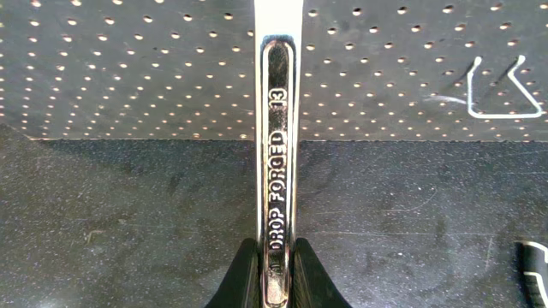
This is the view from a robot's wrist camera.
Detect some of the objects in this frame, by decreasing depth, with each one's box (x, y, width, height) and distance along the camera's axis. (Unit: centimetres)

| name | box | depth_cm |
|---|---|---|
| black pegboard | [0, 0, 548, 140] | 20.6 |
| white metal hook | [467, 55, 76, 64] | 18.9 |

